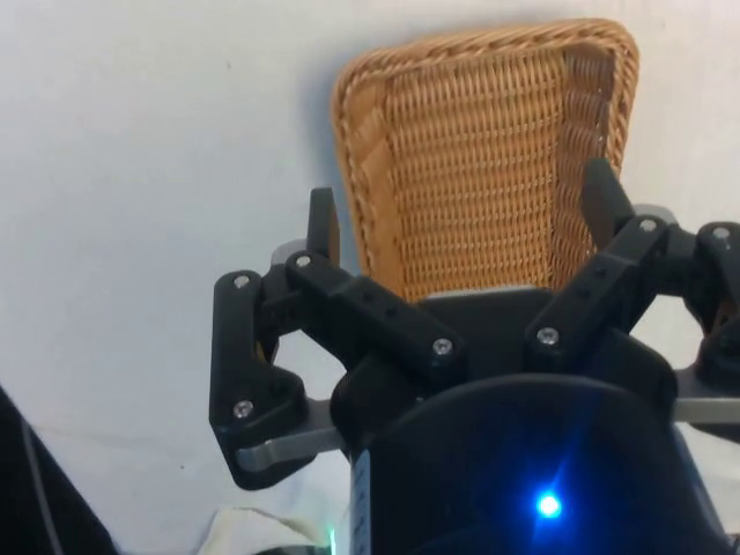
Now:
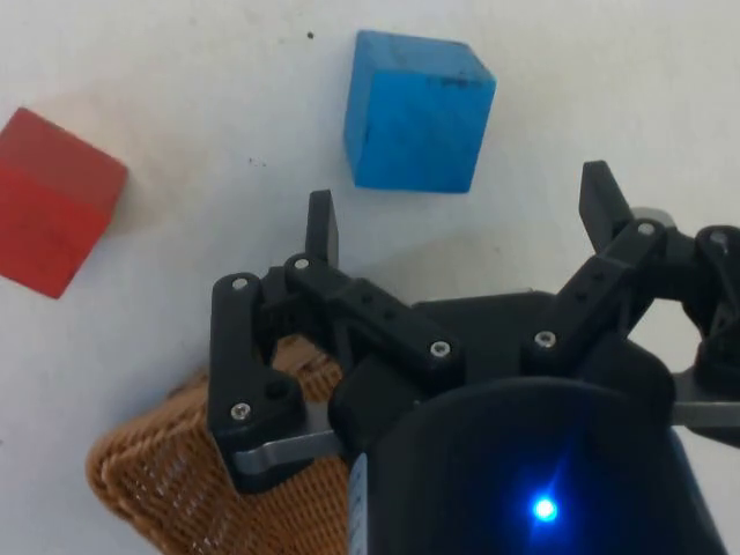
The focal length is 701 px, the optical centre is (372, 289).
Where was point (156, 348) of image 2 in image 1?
[388, 20]
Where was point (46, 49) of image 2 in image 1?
out of view
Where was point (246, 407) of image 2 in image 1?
moved
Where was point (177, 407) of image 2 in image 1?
[432, 43]
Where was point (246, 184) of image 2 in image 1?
out of view
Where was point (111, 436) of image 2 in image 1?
[368, 56]
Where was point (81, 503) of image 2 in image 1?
[258, 152]
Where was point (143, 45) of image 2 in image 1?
out of view
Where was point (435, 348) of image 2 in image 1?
moved
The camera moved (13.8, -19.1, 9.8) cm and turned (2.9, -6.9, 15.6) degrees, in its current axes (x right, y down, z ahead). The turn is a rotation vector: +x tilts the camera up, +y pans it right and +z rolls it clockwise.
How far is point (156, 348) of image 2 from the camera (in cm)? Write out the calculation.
Match in image 1: (388, 20)
Lens distortion: small
With the camera's turn undone = (388, 20) rotated by (-2.9, 6.9, -15.6) degrees = (403, 53)
Parallax in y = 53 - 348 = -295 px
Pixels from centre = 53 - 289 = -236 px
Depth = (focal length × move down - pixels from centre × move ahead) / parallax = (701 × (-19.1) - (-236) × 9.8) / (-295) = (-13389.1 - (-2312.8)) / (-295) = -11076.3 / (-295) = 37.5 cm
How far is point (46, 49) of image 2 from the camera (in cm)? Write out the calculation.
Match in image 1: out of view, so can't triangulate
Estimated depth ≈ 28.8 cm
